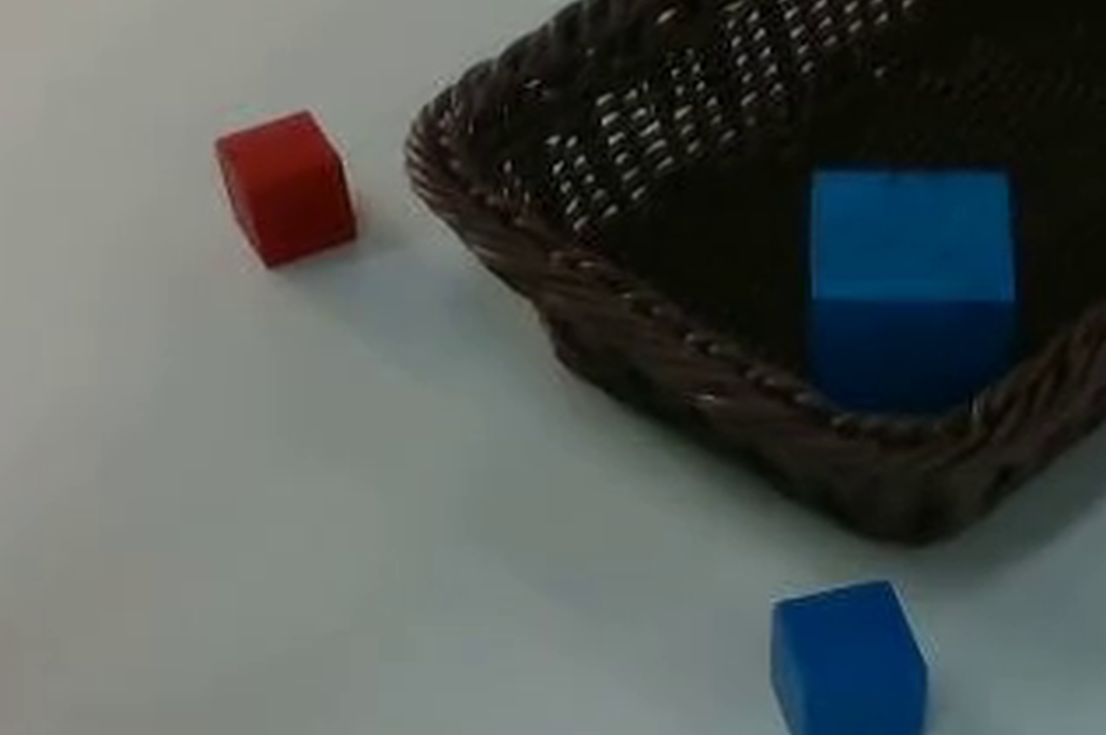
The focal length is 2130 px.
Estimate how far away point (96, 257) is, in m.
0.63
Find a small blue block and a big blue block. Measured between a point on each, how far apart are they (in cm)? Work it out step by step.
Small blue block: at (848, 677), depth ~ 48.2 cm
Big blue block: at (911, 250), depth ~ 51.9 cm
Difference across the image ~ 10.5 cm
Depth difference = 51.9 - 48.2 = 3.7 cm
Straight-line distance = sqrt(difference across the image**2 + depth difference**2) = sqrt(10.5**2 + 3.7**2) = 11.1 cm
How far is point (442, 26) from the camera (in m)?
0.71
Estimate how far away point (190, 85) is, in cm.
69.4
